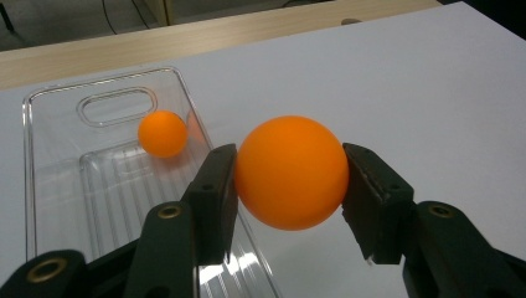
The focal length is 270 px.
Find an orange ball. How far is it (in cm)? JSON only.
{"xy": [290, 174], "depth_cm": 7.0}
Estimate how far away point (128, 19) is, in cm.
135.3
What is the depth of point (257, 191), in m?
0.076
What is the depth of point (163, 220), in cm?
6.5
